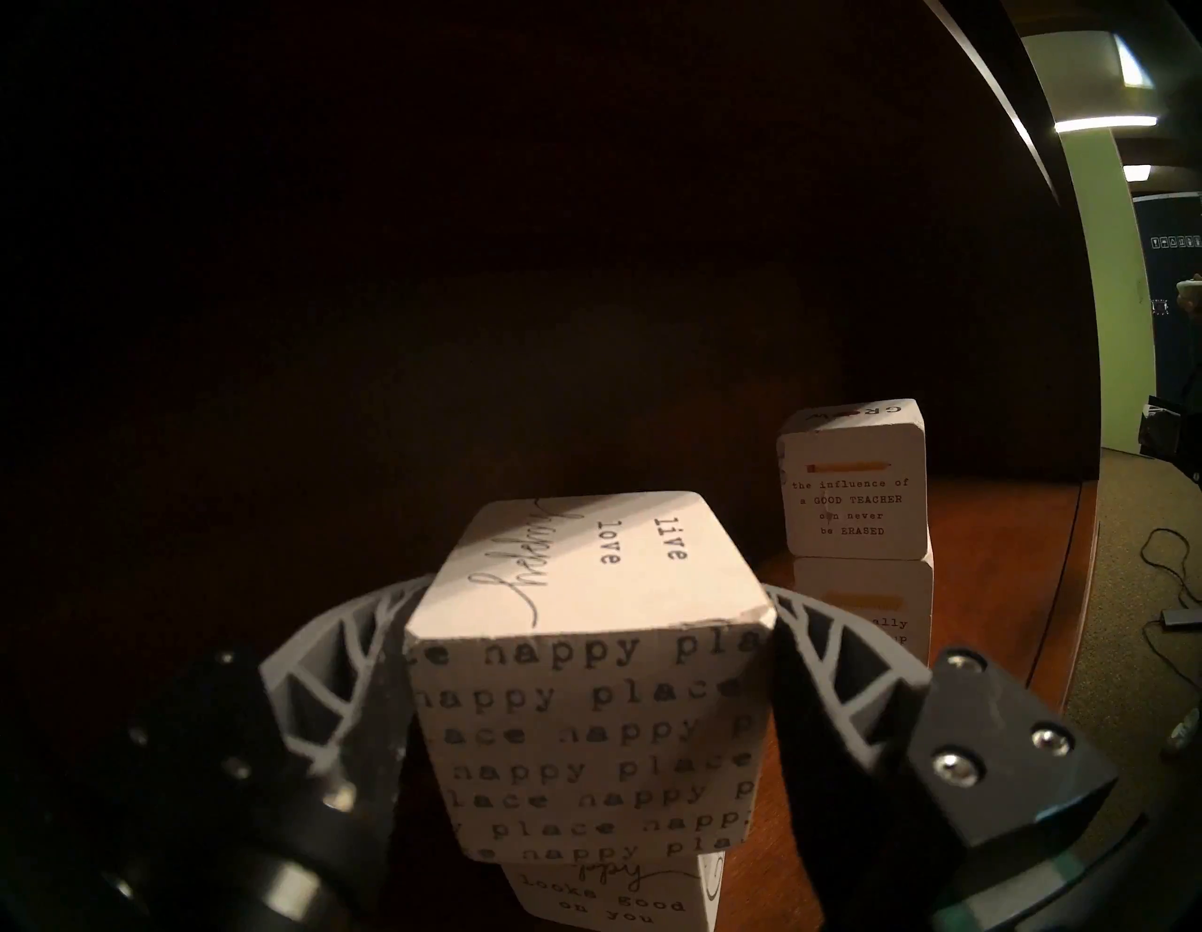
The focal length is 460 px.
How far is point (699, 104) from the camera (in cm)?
14.3
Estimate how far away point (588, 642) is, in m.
0.081
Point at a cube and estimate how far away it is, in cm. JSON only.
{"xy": [586, 642], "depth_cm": 8.1}
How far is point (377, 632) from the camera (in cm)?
8.2
